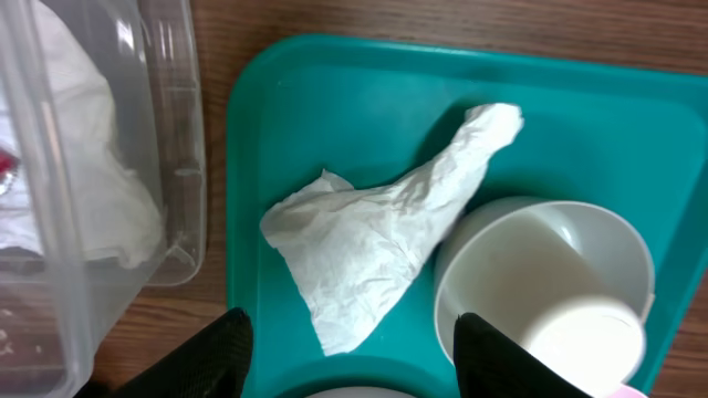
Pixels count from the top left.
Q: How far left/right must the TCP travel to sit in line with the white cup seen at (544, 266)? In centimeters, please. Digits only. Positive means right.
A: +9.0
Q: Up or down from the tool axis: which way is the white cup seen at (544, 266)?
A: down
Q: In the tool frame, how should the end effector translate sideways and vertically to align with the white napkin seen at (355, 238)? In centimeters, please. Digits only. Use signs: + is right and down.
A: [+0.1, +4.0]
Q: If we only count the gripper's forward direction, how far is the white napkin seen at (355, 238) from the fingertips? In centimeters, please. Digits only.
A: 10.8
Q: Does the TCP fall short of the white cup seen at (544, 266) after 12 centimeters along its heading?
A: no
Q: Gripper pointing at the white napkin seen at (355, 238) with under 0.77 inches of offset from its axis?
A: no
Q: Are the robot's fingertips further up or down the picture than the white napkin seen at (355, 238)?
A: down
